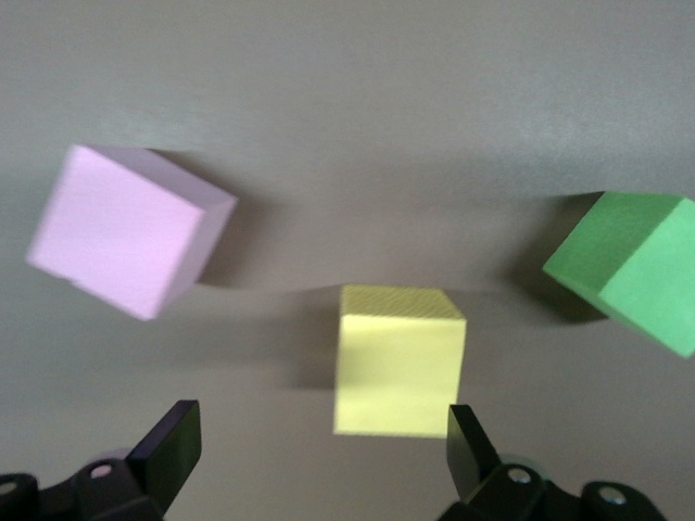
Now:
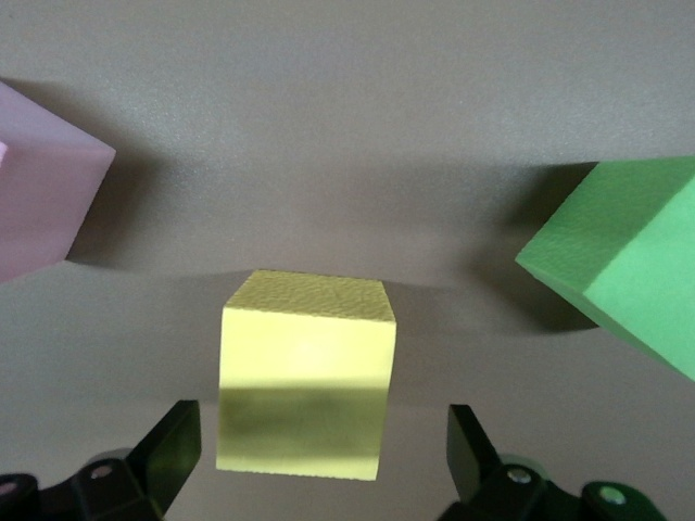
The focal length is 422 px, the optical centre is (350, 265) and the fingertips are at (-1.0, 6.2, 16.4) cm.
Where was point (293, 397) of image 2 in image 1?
[391, 378]
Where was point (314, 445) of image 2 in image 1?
[405, 414]
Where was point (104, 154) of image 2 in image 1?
[233, 202]
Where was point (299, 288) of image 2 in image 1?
[385, 297]
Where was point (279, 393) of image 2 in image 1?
[381, 375]
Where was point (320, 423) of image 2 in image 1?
[410, 397]
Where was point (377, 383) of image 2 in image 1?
[451, 367]
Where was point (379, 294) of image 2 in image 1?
[444, 299]
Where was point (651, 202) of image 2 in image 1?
[644, 228]
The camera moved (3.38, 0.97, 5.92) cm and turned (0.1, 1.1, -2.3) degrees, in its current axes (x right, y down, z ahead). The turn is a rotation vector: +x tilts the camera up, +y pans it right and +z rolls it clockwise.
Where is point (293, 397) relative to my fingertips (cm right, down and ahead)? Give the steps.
Match in image 1: (391, 378)
Lens distortion: small
Without the rotation = (391, 378) rotated by (-0.1, -1.1, 2.3) degrees = (378, 380)
Parallax in x = 378 - 293 = 85 px
Pixels from centre = 378 - 350 = 28 px
Depth = (focal length × move right - pixels from centre × move ahead) / parallax = (422 × 3.38 - 28 × 5.92) / 85 = (1426.36 - 165.76) / 85 = 1260.6 / 85 = 14.8 cm
Right of the camera = (x - centre x) × depth / focal length = (293 - 350) × 14.8 / 422 = -2.0 cm
Down from the camera = (y - centre y) × depth / focal length = (397 - 265) × 14.8 / 422 = 4.6 cm
Offset = (right, down, depth) - fingertips = (-2.0, 4.6, 14.8) - (-1.0, 6.2, 16.4) = (-1.0, -1.6, -1.6) cm
Between the fingers? maybe
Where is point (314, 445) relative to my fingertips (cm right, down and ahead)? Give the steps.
Match in image 1: (405, 414)
Lens distortion: small
Without the rotation = (405, 414) rotated by (-0.1, -1.1, 2.3) degrees = (391, 416)
Parallax in x = 391 - 314 = 77 px
Pixels from centre = 391 - 350 = 41 px
Depth = (focal length × move right - pixels from centre × move ahead) / parallax = (422 × 3.38 - 41 × 5.92) / 77 = (1426.36 - 242.72) / 77 = 1183.64 / 77 = 15.4 cm
Right of the camera = (x - centre x) × depth / focal length = (314 - 350) × 15.4 / 422 = -1.3 cm
Down from the camera = (y - centre y) × depth / focal length = (445 - 265) × 15.4 / 422 = 6.6 cm
Offset = (right, down, depth) - fingertips = (-1.3, 6.6, 15.4) - (-1.0, 6.2, 16.4) = (-0.3, 0.4, -1.0) cm
Between the fingers? yes
